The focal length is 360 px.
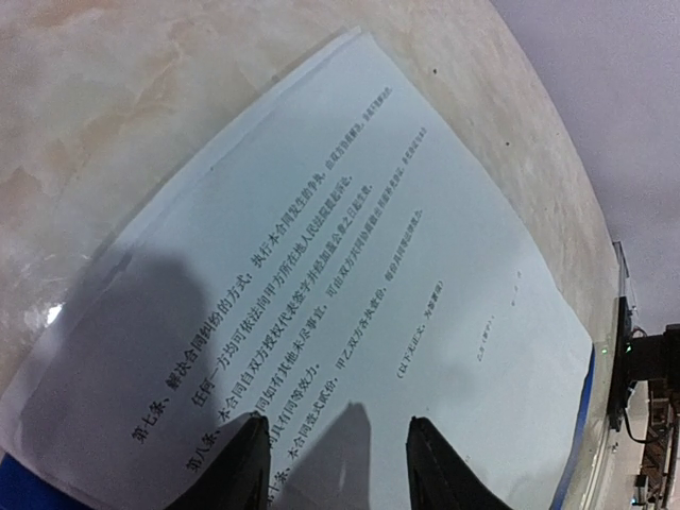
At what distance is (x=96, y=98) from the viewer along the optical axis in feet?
0.28

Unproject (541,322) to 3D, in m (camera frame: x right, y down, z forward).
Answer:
(0.137, 0.049, 0.214)

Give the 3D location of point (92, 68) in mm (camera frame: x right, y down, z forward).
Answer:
(-76, -57, 86)

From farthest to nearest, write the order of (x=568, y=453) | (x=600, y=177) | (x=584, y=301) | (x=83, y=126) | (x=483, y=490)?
(x=600, y=177)
(x=584, y=301)
(x=568, y=453)
(x=83, y=126)
(x=483, y=490)

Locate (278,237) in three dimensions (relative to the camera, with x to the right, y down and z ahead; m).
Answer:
(-0.019, -0.004, 0.114)

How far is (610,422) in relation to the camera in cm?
33.0

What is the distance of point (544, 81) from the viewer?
0.39 metres

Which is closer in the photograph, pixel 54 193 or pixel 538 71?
pixel 54 193

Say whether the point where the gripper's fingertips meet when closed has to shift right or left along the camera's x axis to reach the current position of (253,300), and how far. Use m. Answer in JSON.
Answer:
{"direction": "left", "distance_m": 0.025}

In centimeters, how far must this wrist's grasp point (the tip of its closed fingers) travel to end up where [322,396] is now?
1.9

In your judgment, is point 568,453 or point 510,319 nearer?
point 510,319

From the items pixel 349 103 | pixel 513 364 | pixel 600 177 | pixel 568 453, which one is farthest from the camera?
pixel 600 177

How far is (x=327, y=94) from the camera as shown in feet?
0.47

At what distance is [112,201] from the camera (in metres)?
0.09

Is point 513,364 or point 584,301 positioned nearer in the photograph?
point 513,364

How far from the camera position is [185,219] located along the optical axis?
0.319 feet

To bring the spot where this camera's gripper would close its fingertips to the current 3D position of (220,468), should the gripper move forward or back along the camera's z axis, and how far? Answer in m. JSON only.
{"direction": "back", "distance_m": 0.027}

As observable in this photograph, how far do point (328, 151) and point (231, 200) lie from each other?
0.05 metres

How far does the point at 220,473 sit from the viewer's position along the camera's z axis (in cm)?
6.4

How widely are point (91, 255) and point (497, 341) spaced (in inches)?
7.26

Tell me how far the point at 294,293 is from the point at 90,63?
0.331ft

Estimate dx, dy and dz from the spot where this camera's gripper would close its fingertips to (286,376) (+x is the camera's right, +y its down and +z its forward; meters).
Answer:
(-0.016, -0.014, 0.012)

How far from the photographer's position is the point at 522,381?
0.18 metres

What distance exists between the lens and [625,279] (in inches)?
19.26

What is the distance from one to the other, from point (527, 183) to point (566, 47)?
26.7cm

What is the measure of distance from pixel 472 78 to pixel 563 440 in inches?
11.38

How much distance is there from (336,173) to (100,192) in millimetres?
83
